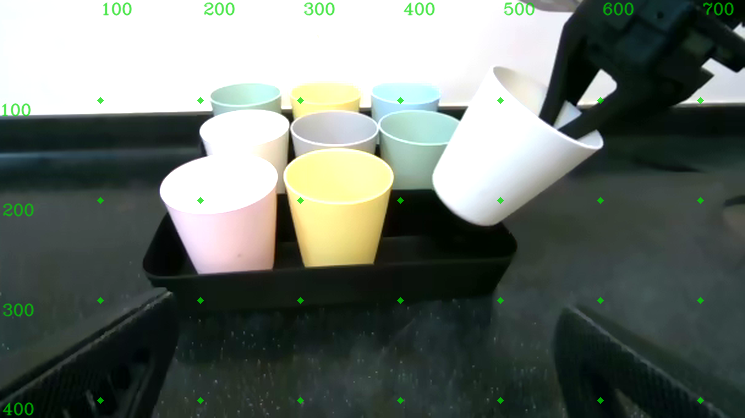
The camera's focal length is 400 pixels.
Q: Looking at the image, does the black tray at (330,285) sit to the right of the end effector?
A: no
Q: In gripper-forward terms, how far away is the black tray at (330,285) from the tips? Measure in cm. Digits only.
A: 15.0
